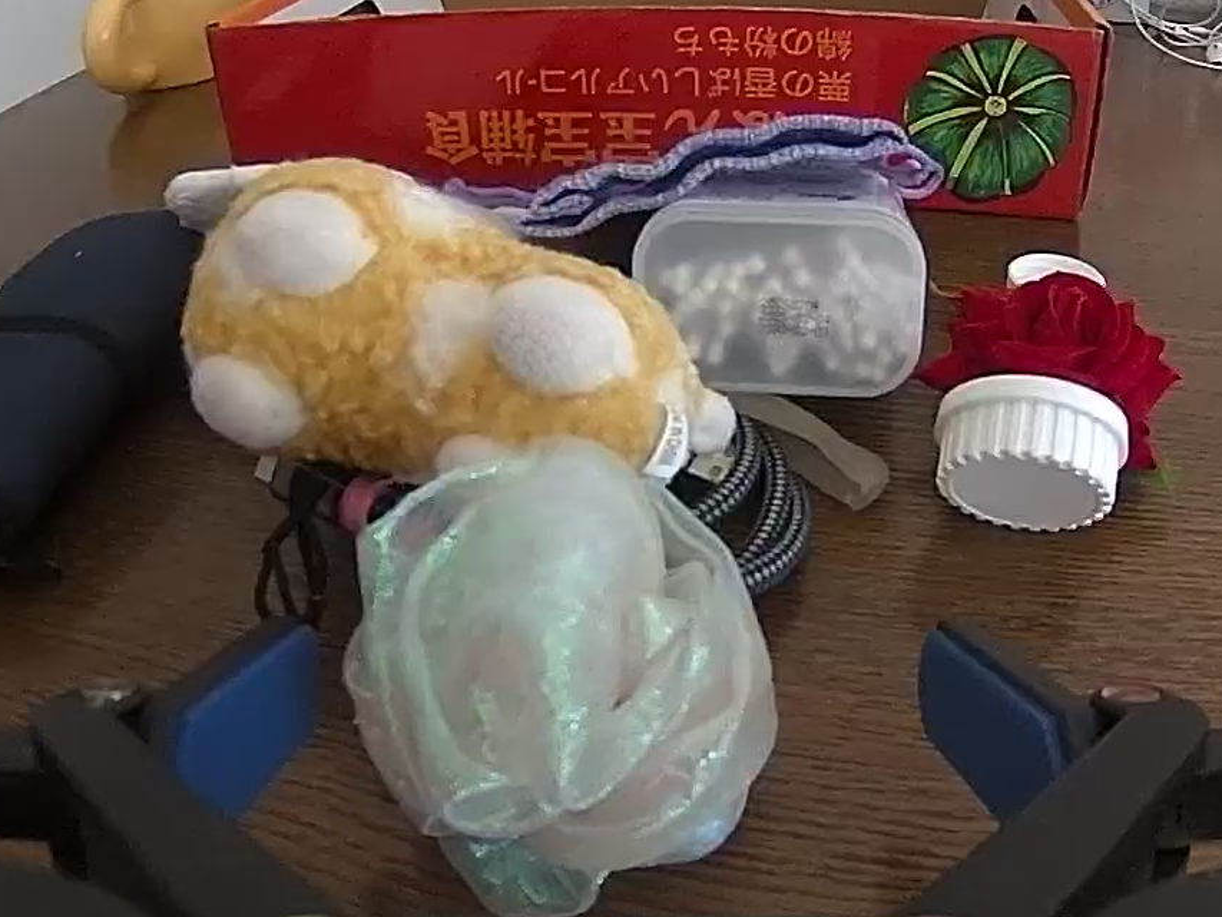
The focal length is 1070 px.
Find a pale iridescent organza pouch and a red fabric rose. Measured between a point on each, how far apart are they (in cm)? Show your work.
Pale iridescent organza pouch: pixel (560, 674), depth ≈ 12.7 cm
Red fabric rose: pixel (1055, 327), depth ≈ 22.3 cm
Gap across the image ≈ 11.3 cm
Depth gap = 22.3 − 12.7 = 9.6 cm
Distance = √(gap across the image² + depth gap²) = √(11.3² + 9.6²) = 14.8 cm
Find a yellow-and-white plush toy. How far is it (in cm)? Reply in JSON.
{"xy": [410, 320], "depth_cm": 18.3}
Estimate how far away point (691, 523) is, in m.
0.153
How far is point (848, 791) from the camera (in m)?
0.169
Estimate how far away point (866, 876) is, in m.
0.154
